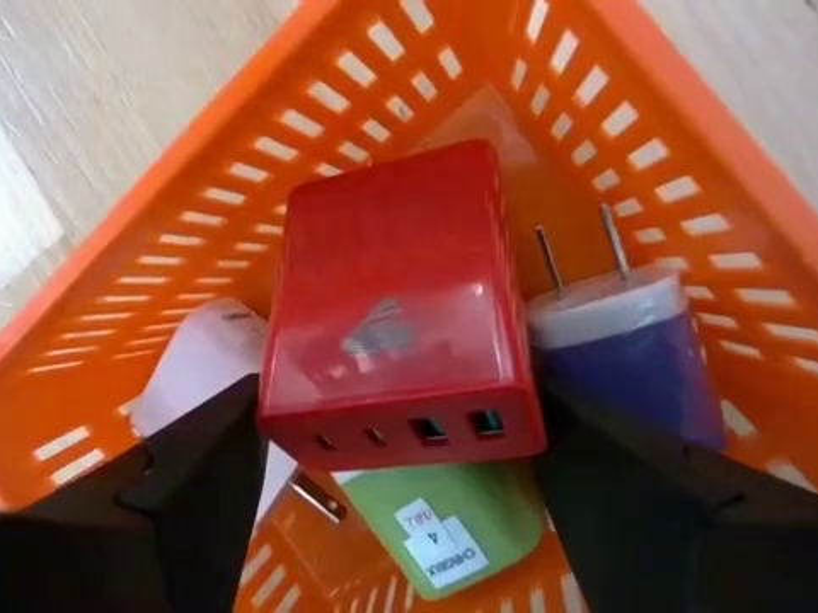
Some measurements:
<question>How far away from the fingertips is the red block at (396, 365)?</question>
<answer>My estimate: 2.9 centimetres.</answer>
